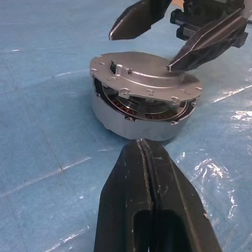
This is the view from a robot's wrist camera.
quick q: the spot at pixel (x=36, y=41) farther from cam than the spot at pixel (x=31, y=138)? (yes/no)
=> yes
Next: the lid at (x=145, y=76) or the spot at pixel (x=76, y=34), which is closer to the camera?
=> lid at (x=145, y=76)
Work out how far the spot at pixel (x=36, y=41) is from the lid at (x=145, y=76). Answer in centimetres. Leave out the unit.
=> 18.7
